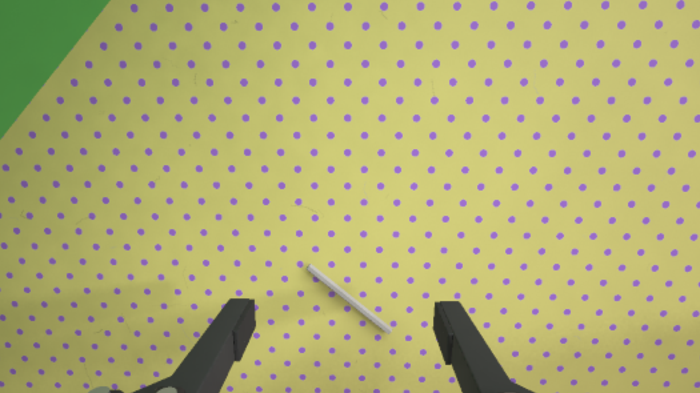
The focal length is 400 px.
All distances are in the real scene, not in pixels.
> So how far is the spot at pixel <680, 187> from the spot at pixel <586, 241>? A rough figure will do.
My estimate is 0.04 m.
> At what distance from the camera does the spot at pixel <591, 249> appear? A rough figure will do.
Maybe 0.16 m.
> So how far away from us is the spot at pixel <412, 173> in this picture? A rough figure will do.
It's roughly 0.16 m from the lens.
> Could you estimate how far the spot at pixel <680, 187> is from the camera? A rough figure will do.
Approximately 0.16 m.
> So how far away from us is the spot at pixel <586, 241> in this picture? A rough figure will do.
About 0.16 m.
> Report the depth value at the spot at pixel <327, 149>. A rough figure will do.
About 0.16 m.
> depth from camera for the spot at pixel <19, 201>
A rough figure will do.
It's 0.17 m away.
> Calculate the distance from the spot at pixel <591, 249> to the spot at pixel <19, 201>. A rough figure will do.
Straight line: 0.24 m.
